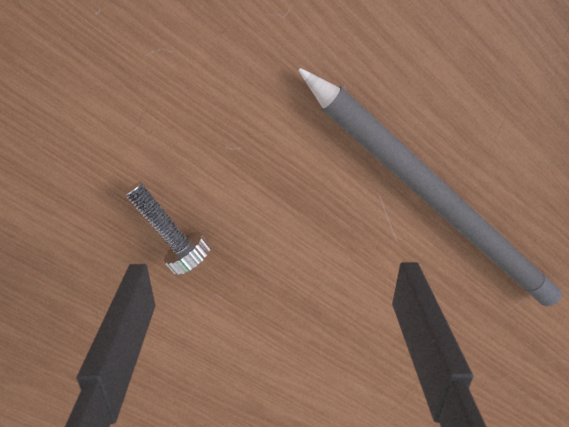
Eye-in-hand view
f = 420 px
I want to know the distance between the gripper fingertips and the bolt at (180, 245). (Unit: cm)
5.4
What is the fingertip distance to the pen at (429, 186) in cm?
6.9
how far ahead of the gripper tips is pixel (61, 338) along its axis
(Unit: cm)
5.4
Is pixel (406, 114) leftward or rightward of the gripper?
right
